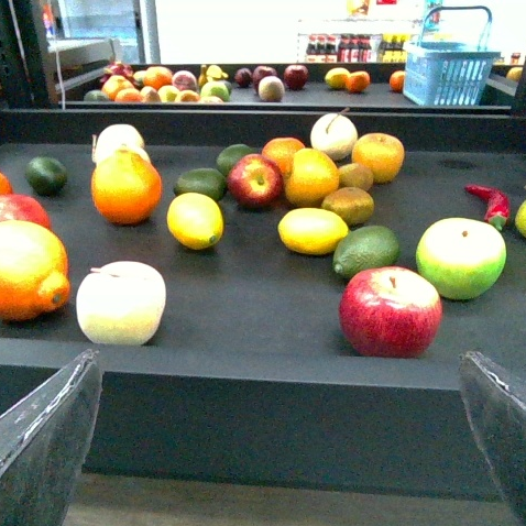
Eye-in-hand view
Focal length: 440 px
Tell me if the green avocado seen at (365, 250) is on the left or right side of the fingertips as seen in the image. -> Right.
As the picture shows it, must the lemon seen at (313, 231) be moved right or left so that it lines up with the unmoving gripper? -> Left.
So if the arm pushes the gripper 22 inches forward, do the fingertips end up past the green avocado seen at (365, 250) or not? (yes/no) -> Yes.
